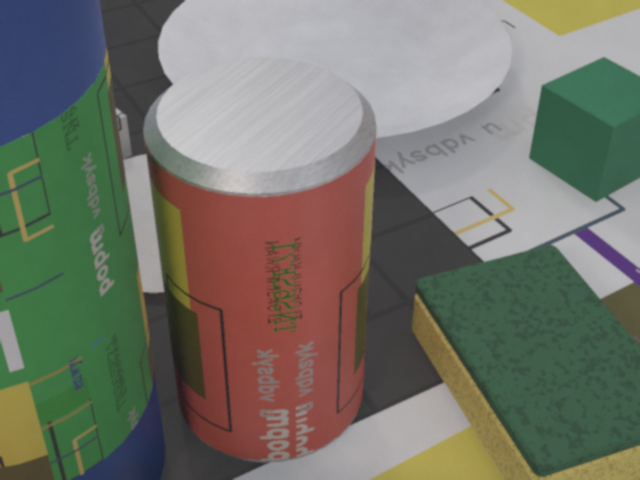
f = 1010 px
Say which is nearer to the lens: the plate at (x=359, y=44) or the block at (x=590, y=128). Tell me briefly.
The block, I think.
If you measured straight from the block at (x=590, y=128) to the can at (x=264, y=251) with a ruler, what would you get in m? Answer in a sentence.
My estimate is 0.213 metres.
Find the distance between the can at (x=264, y=251) and the camera. (Unit: m) Tell me briefly.
Maybe 0.275 metres.
From the spot at pixel (x=451, y=46), how far is the plate at (x=359, y=44) in m? Tell me briefly.
Roughly 0.050 metres.
Find the distance between the spot at pixel (x=258, y=129) and the spot at pixel (x=214, y=349). (Unit: m) Answer in a sentence.
It comes to 0.071 metres.
Range to the spot at pixel (x=451, y=46) in m? Tell me briefly.
Maybe 0.534 metres.
